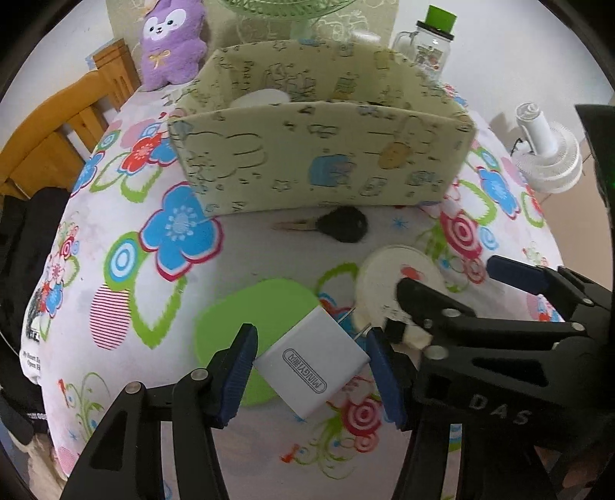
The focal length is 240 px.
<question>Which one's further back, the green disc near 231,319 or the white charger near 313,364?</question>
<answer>The green disc.</answer>
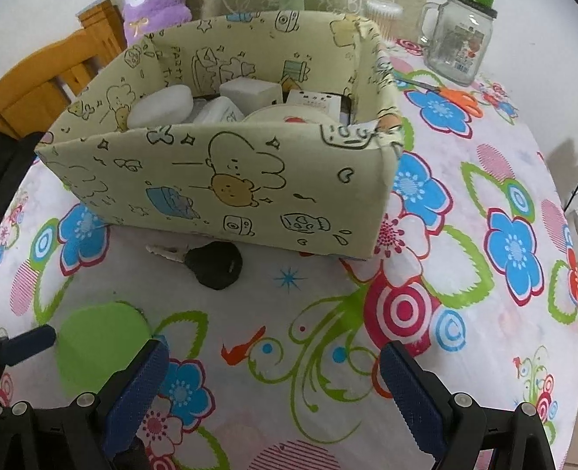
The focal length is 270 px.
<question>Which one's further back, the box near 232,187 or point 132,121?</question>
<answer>Point 132,121.</answer>
